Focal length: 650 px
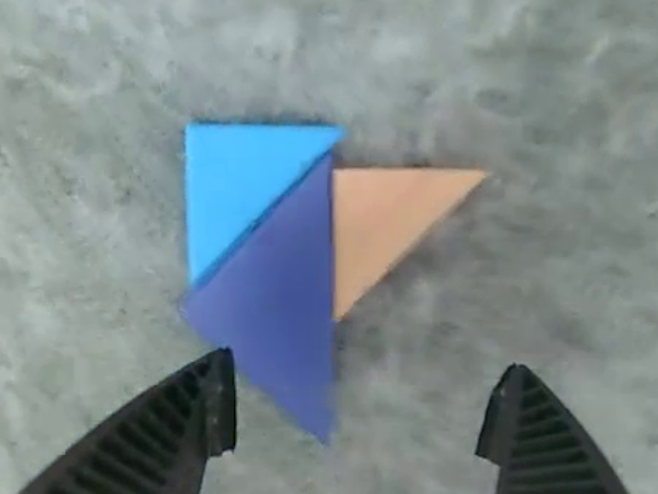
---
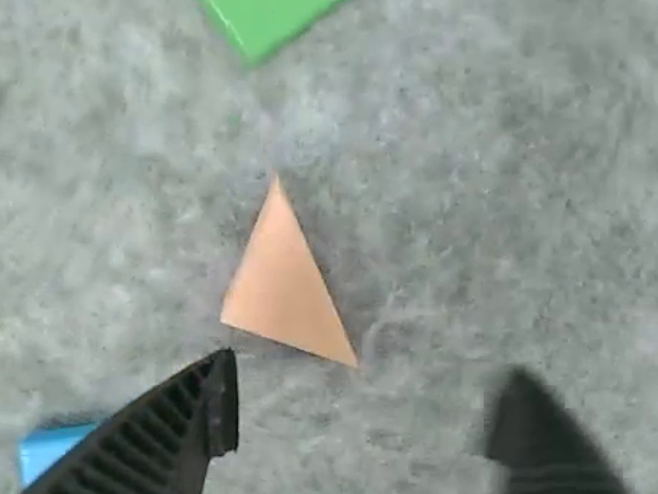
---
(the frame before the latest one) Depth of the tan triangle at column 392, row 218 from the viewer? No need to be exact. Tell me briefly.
About 15 centimeters.

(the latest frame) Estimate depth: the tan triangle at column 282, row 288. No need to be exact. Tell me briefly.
About 15 centimeters from the camera.

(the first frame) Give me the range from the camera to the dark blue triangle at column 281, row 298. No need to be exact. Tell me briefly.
Close to 15 centimeters.

